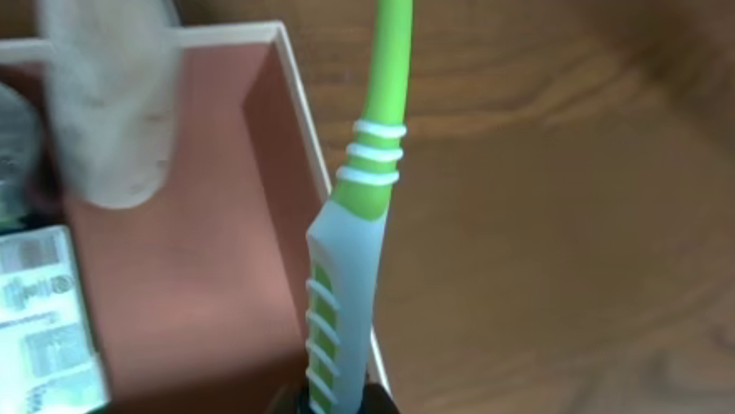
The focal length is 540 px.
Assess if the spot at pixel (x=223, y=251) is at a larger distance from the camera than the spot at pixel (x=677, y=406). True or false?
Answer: False
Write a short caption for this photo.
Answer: A green and white handle is held above a wooden surface, beside a box of small items.
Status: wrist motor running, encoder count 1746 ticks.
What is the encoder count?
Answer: The encoder count is 1746 ticks.
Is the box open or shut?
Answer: The box is open, with its contents visible.
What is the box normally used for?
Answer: It is normally used for holding and storing small items.
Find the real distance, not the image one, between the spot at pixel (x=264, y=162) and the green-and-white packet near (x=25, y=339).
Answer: 14.6 cm
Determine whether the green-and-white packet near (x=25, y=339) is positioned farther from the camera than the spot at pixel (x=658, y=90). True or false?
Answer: False
